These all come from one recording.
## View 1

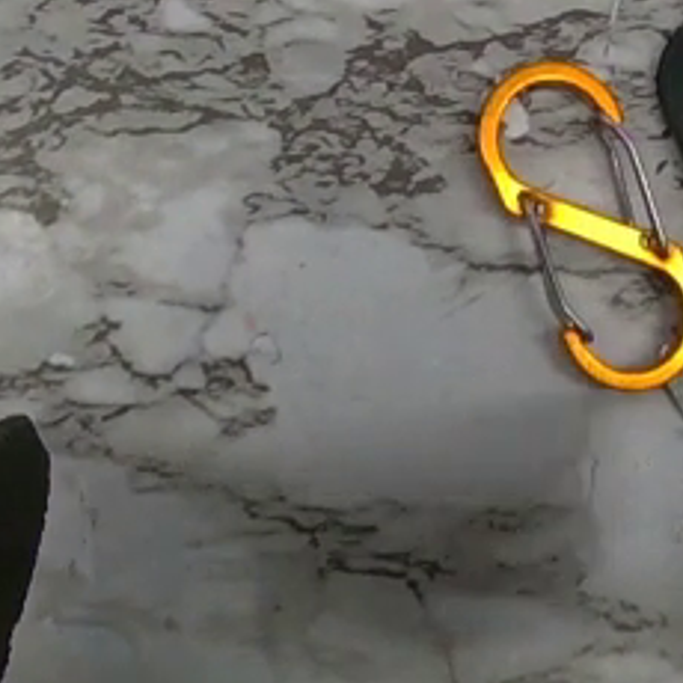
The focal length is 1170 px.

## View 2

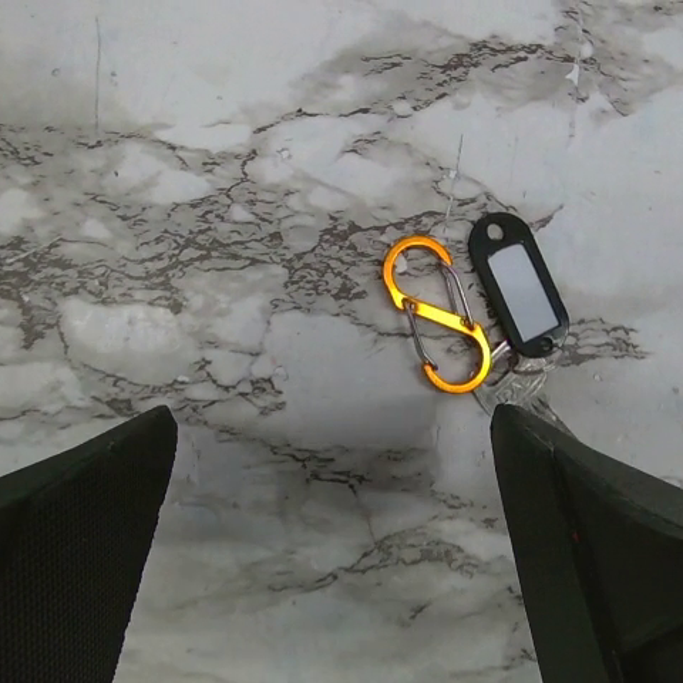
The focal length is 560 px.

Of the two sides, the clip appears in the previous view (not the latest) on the right.
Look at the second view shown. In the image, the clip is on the right.
